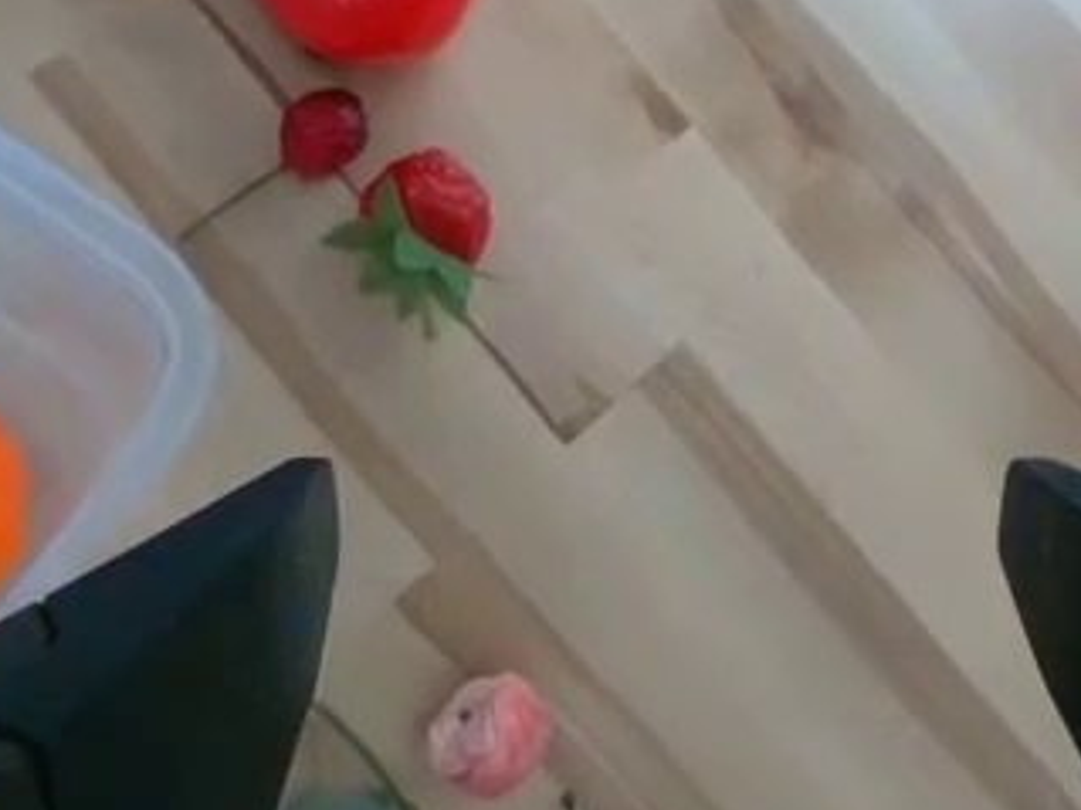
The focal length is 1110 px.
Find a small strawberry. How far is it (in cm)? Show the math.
Pixel: (428, 211)
Edge pixels: (369, 186), (470, 287)
Apparent span = √((470 − 369)² + (287 − 186)²) = 143 px
Physical span ≈ 3.3 cm
Depth = focal length × physical span ÷ apparent span = 1110 × 3.3 ÷ 143 = 25.6 cm
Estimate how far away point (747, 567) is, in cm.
29.0
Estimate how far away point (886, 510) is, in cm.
30.4
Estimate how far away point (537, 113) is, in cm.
30.1
